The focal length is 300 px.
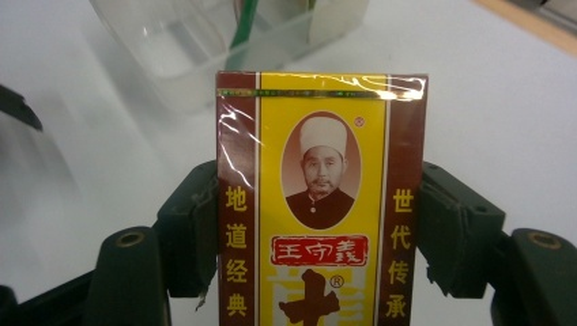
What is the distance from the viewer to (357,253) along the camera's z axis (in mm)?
85

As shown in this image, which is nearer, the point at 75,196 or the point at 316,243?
the point at 316,243

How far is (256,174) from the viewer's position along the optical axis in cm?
8.3

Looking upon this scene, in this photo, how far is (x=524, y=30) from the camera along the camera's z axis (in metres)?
0.293

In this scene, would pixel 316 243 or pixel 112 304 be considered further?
pixel 316 243

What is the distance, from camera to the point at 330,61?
280 millimetres

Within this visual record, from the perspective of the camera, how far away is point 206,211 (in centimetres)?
7.5

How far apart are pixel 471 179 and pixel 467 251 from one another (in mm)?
177

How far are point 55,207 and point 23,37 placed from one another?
0.725ft

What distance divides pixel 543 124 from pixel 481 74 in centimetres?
6.6

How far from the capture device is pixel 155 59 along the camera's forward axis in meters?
0.292

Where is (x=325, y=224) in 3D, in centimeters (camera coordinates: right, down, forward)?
(1.1, 1.8, 8.5)

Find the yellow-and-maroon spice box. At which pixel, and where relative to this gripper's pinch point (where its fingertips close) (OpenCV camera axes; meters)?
(320, 204), offset (0.000, 0.003, -0.028)

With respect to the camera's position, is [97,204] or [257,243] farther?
[97,204]

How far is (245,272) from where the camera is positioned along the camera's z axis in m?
0.086

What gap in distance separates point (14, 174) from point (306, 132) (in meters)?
0.276

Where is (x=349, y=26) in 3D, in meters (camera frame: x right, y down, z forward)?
(0.061, -0.136, 0.290)

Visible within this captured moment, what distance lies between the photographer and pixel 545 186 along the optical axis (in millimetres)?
213
